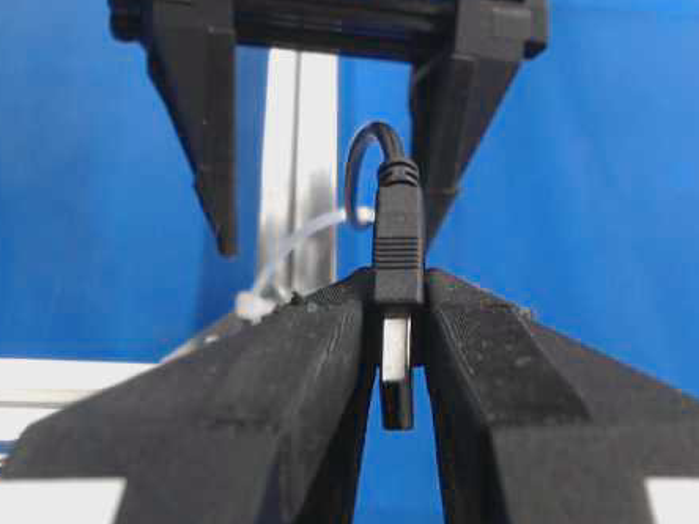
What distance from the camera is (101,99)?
44.4cm

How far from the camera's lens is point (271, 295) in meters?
0.344

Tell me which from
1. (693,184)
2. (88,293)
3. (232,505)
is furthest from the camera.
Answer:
(693,184)

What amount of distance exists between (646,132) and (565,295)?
0.367 ft

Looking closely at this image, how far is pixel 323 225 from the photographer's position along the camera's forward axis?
375mm

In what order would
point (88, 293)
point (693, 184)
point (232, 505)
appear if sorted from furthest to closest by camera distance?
1. point (693, 184)
2. point (88, 293)
3. point (232, 505)

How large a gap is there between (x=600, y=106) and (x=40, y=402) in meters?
0.295

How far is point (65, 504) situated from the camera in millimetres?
69

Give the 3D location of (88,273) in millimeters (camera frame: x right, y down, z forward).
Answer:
(-99, 4, 386)

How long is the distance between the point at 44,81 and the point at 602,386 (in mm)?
402

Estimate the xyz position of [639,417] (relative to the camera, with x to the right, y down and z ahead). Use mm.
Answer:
(23, 12, 77)

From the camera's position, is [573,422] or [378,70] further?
[378,70]

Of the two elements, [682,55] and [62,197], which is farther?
[682,55]

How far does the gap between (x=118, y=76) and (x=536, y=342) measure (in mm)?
380

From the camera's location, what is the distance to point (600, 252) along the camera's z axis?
1.378ft

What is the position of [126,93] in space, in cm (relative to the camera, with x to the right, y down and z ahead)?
(-9.9, -7.5, 44.8)

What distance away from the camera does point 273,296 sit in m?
0.344

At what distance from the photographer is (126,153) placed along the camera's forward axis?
426 mm

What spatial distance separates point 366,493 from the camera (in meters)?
0.342

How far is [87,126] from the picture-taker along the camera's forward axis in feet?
1.422

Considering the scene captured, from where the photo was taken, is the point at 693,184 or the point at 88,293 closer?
the point at 88,293

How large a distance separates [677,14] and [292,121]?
0.242 metres

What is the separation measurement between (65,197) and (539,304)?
0.642 ft
